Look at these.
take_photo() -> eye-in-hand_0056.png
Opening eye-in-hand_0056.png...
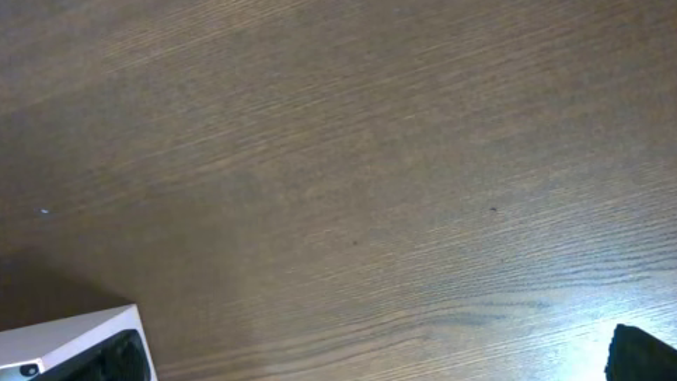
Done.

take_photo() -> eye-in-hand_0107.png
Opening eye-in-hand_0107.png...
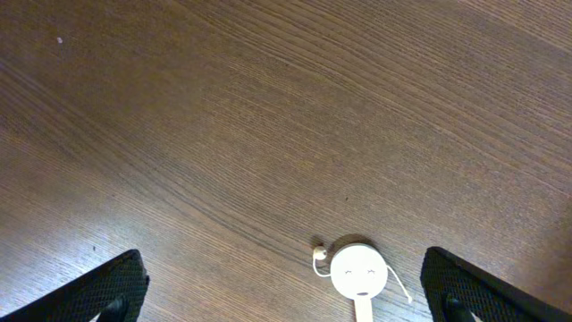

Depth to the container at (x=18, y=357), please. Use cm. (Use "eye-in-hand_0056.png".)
30.1 centimeters, roughly.
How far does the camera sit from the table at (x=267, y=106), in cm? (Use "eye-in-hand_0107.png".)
Somewhere near 26.3 centimeters.
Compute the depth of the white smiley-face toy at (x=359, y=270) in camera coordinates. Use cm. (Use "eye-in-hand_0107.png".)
Approximately 25.9 centimeters.
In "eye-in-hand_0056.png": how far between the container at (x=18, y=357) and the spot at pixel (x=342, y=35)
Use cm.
My estimate is 31.0 centimeters.
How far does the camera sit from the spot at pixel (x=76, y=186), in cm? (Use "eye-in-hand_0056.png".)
Approximately 38.6 centimeters.
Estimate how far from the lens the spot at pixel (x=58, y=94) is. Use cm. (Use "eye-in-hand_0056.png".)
Somewhere near 38.5 centimeters.
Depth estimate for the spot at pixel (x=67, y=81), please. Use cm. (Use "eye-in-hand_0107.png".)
Roughly 27.4 centimeters from the viewpoint.
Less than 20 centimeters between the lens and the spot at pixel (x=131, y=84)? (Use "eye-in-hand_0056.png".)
Nope
